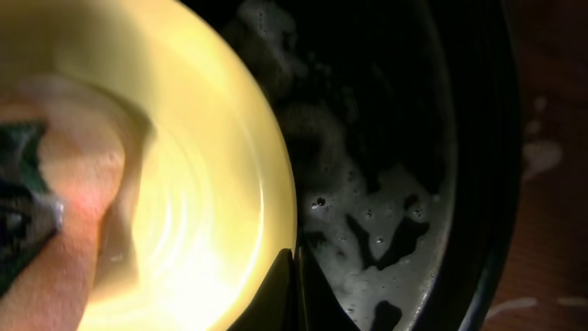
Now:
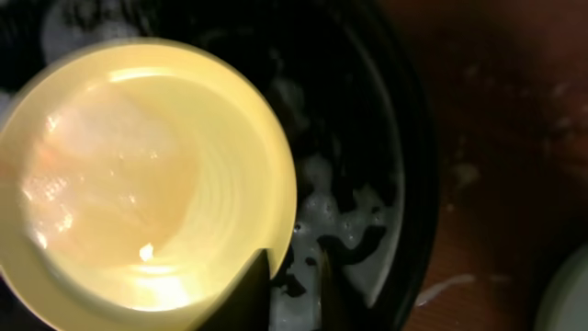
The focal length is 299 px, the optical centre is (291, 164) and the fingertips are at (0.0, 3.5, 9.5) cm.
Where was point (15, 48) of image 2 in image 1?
out of view
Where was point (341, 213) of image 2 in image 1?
[367, 194]
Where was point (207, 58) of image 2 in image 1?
out of view
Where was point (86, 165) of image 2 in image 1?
out of view
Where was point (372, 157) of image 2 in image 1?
[409, 122]
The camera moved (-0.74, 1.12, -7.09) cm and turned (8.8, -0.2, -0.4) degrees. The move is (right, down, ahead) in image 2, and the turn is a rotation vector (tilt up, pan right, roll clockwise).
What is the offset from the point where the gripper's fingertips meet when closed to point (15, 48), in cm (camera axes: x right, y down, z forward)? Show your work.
In image 1: out of view, so can't triangulate
Depth ≈ 19.1 cm
Right of the camera ≈ -17.8 cm
Down from the camera ≈ -7.5 cm
From the fingertips = (right, down, depth) - fingertips = (-17.8, -7.5, 19.1) - (0.0, 3.5, 9.5) = (-17.8, -11.0, 9.6) cm
Between the fingers? no
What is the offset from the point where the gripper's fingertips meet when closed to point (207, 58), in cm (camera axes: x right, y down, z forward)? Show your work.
In image 1: out of view, so can't triangulate
Depth ≈ 18.9 cm
Right of the camera = (x - centre x) * depth / focal length = (207 - 291) * 18.9 / 299 = -5.3 cm
Down from the camera = (y - centre y) * depth / focal length = (58 - 164) * 18.9 / 299 = -6.7 cm
From the fingertips = (right, down, depth) - fingertips = (-5.3, -6.7, 18.9) - (0.0, 3.5, 9.5) = (-5.3, -10.2, 9.4) cm
Between the fingers? no
